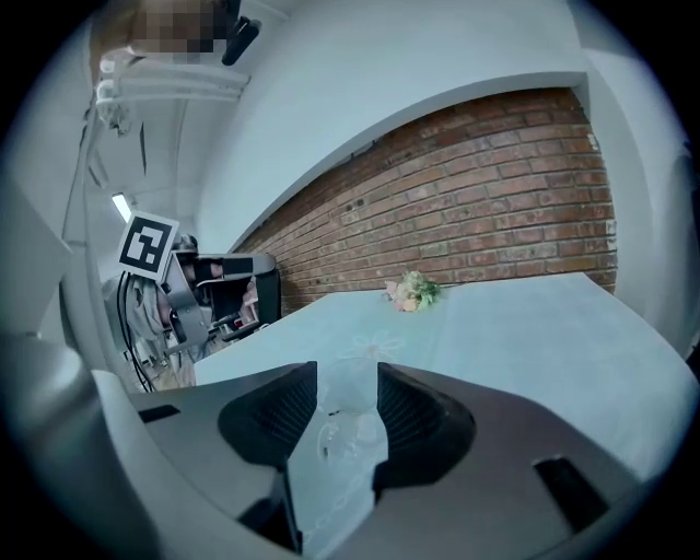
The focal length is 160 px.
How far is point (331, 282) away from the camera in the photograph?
1012 millimetres

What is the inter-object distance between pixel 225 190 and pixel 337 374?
6.655 feet

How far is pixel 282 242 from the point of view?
1.210 metres

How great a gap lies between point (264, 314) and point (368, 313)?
3.504 feet

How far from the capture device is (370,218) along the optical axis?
736mm

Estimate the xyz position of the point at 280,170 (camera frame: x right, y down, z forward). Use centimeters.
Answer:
(-39.0, -65.0, 81.0)

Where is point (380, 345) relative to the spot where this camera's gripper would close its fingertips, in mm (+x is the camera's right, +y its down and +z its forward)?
(82, 95, 263)

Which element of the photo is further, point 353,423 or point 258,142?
point 258,142

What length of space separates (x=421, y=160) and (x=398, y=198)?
0.590 ft

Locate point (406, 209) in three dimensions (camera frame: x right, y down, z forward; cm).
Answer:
(24.0, -30.0, 62.8)

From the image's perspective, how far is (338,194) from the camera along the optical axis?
794mm

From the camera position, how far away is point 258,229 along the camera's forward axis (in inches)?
54.69

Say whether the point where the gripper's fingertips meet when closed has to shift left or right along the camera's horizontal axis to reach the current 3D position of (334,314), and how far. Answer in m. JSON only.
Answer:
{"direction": "left", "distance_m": 0.049}

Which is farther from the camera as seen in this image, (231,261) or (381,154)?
(381,154)

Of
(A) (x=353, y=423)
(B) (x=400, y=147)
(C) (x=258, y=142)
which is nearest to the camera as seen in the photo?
(A) (x=353, y=423)

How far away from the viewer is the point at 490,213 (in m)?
0.448

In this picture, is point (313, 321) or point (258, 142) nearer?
point (313, 321)

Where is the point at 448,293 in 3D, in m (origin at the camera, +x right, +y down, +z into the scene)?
(0.354, 0.040, 0.526)

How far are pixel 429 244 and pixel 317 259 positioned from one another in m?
0.661

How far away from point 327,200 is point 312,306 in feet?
1.905

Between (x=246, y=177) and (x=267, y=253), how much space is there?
2.185 feet

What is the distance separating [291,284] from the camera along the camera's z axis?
4.262ft

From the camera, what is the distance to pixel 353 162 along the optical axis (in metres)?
0.689

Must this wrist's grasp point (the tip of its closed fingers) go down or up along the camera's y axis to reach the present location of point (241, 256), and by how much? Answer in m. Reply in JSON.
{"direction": "up", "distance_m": 0.084}

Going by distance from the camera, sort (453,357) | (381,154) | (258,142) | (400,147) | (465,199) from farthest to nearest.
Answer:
(258,142) → (381,154) → (400,147) → (465,199) → (453,357)

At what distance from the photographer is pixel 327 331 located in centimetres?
51.1

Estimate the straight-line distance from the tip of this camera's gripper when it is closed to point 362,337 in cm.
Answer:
33.2
